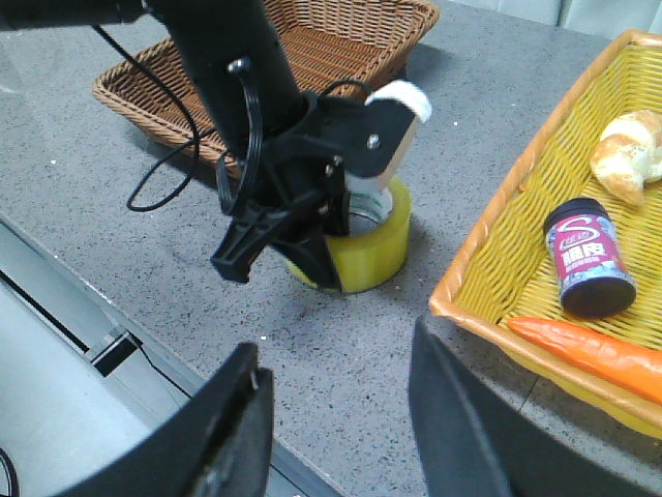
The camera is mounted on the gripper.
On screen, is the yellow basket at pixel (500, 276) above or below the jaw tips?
above
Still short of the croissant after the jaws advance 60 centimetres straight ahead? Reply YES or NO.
NO
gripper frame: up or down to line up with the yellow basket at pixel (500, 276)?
down
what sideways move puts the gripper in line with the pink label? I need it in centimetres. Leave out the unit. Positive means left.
-17.4
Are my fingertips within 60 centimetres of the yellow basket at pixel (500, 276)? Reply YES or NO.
YES
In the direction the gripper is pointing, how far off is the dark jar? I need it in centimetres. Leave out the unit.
21.1
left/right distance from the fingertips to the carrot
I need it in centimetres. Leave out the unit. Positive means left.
-17.8
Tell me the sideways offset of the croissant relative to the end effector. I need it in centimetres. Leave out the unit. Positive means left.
-24.0
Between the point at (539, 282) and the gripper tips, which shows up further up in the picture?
the point at (539, 282)
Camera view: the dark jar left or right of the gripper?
right
